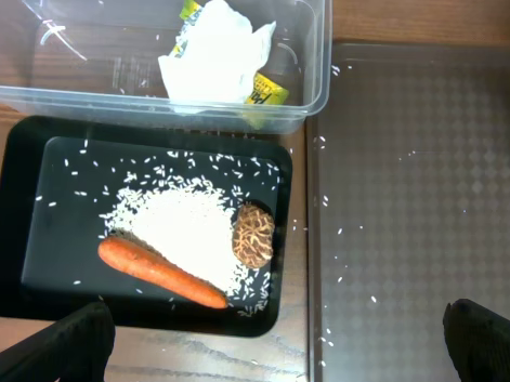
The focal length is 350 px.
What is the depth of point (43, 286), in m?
0.350
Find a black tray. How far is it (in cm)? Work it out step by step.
Position in the image: (44, 237)
Edge pixels: (126, 324), (145, 130)
Size in pixels = √((145 − 126)² + (324 − 130)²) = 195 px
True size ≈ 19.8 cm
Depth = focal length × true size ÷ size in pixels = 350 × 19.8 ÷ 195 = 35.5 cm
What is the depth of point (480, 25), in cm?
41.8
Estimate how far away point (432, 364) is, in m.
0.366
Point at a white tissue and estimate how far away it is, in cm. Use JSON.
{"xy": [208, 76], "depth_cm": 34.2}
